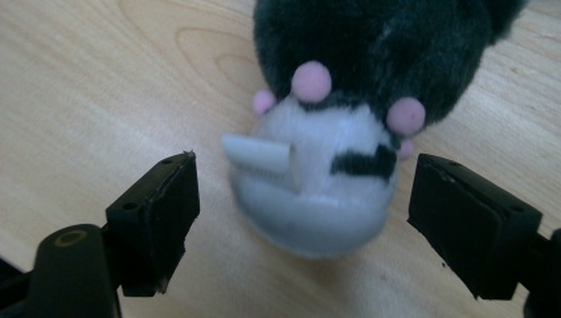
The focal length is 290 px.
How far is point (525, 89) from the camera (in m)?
0.115
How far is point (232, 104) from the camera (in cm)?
12.6
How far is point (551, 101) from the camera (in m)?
0.115
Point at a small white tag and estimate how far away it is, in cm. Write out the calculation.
Pixel: (262, 157)
Edges: (222, 140), (294, 169)
Size in pixels = sqrt((294 - 222)^2 + (169 - 140)^2) = 78 px
True size: about 1.9 cm
Depth = focal length * true size / size in pixels = 290 * 1.9 / 78 = 7.1 cm
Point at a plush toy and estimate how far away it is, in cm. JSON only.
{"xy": [368, 62], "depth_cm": 7.4}
